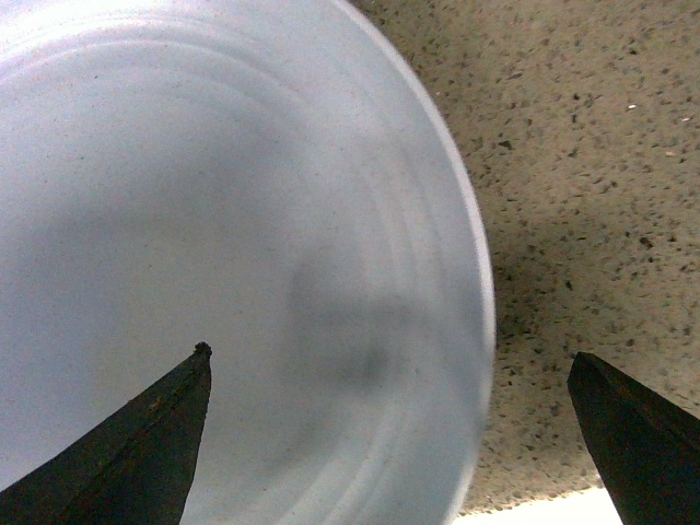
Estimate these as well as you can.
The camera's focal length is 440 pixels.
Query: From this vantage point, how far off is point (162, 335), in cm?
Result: The camera is 12.9 cm from point (162, 335).
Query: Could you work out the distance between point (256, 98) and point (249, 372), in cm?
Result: About 8.1 cm, straight-line.
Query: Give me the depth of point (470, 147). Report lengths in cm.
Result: Around 13.3 cm.
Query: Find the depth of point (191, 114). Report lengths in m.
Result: 0.133 m from the camera.
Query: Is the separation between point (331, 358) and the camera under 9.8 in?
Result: Yep
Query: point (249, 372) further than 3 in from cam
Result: Yep
